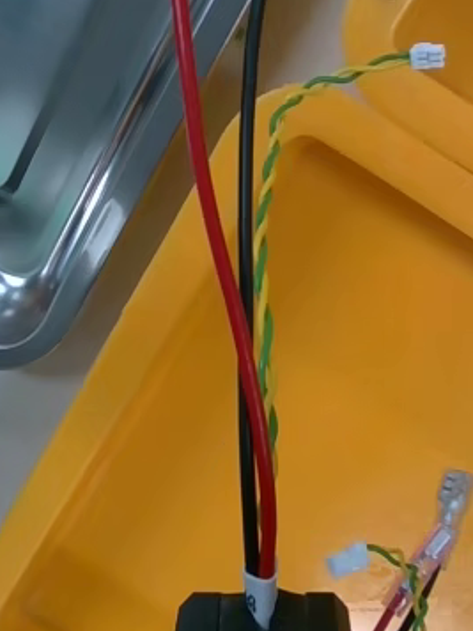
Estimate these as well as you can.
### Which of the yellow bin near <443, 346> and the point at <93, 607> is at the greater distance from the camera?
the point at <93, 607>

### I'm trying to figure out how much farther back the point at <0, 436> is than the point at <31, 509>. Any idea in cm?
7.4 cm

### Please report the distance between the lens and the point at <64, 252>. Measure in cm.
28.8 cm

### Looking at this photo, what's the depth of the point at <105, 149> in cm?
27.5 cm

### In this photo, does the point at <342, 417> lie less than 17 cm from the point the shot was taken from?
nope

